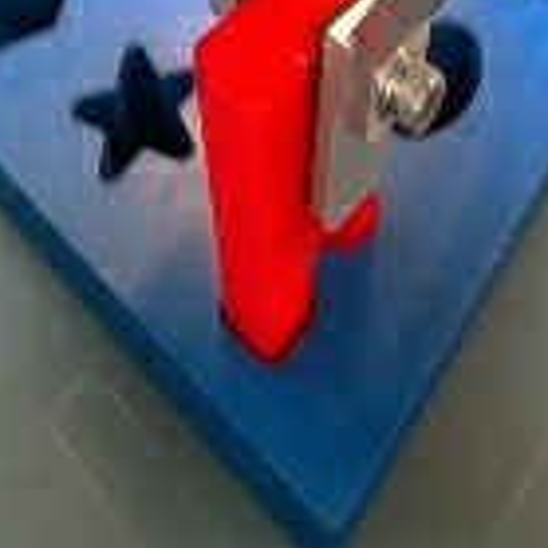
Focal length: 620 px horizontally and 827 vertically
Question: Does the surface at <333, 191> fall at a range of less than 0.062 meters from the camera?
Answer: no

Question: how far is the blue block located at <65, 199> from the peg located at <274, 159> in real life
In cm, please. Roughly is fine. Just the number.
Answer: 9

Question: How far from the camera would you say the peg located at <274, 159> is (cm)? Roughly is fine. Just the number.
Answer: 13

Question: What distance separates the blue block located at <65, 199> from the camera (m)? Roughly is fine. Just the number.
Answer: 0.19

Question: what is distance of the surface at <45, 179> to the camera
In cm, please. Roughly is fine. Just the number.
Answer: 20

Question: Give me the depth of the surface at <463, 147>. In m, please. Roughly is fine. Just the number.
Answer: 0.20

